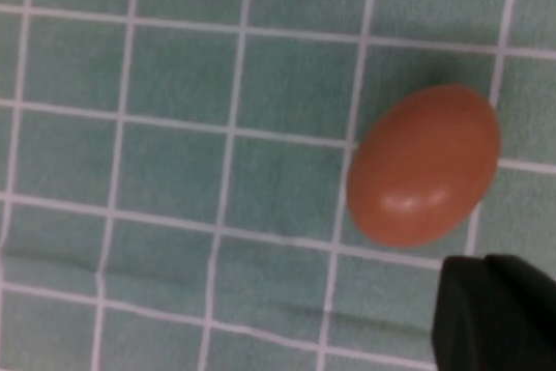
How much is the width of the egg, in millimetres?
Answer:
46 mm
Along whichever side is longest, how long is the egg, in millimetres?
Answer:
65 mm
